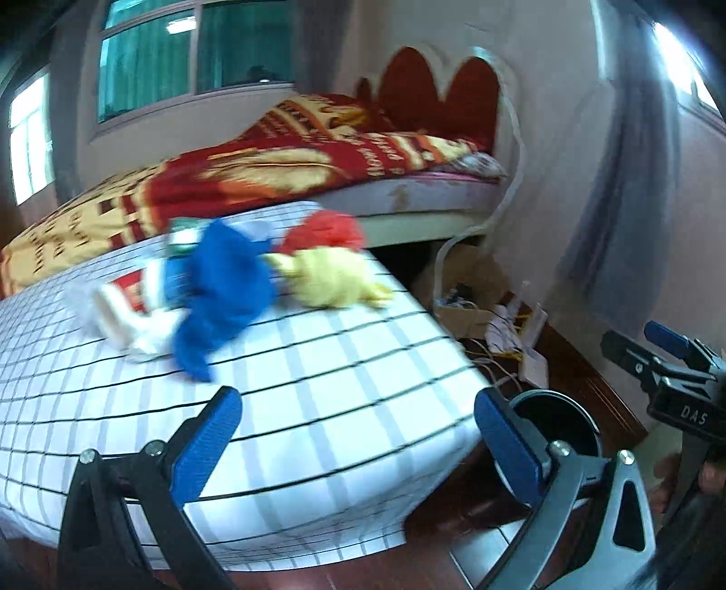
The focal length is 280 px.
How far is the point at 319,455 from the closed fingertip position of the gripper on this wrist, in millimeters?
62

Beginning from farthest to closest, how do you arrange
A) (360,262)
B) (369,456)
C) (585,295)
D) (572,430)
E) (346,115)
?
(346,115)
(585,295)
(572,430)
(360,262)
(369,456)

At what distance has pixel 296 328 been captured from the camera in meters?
0.244

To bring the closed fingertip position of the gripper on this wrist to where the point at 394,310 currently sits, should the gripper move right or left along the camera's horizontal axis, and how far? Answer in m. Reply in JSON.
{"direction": "right", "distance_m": 0.037}

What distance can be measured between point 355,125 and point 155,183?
3.406ft

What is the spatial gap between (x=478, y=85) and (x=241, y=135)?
4.688 ft

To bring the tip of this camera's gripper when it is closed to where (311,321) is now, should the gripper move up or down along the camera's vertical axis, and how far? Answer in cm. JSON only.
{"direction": "up", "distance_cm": 2.4}

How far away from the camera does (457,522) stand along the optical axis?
16.64 inches

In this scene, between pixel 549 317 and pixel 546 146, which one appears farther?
pixel 549 317

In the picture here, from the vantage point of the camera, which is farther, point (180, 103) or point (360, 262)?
point (180, 103)

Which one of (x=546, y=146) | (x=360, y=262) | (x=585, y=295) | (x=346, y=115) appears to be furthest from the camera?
(x=346, y=115)

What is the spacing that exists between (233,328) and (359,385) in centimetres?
10.5

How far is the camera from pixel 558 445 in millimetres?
63

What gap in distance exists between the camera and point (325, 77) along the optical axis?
145.3 cm

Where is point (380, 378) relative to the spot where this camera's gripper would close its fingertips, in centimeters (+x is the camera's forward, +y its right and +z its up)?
(7.0, 1.9, -1.6)

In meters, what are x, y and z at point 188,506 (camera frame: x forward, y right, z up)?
(0.114, -0.102, -0.120)

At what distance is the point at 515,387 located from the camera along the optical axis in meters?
0.691

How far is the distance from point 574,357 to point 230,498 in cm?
99.8

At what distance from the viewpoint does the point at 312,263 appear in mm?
239

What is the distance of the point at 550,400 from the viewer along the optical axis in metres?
0.405

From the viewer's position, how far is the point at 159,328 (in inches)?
7.63

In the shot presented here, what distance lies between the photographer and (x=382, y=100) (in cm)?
127.4

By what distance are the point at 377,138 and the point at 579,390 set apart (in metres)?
0.990

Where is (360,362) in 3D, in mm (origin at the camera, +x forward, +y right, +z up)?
(213, 4, -41)

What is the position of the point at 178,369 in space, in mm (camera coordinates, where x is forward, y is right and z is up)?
(201, -153, -52)

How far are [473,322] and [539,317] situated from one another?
22.0cm

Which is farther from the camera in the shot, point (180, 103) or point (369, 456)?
point (180, 103)
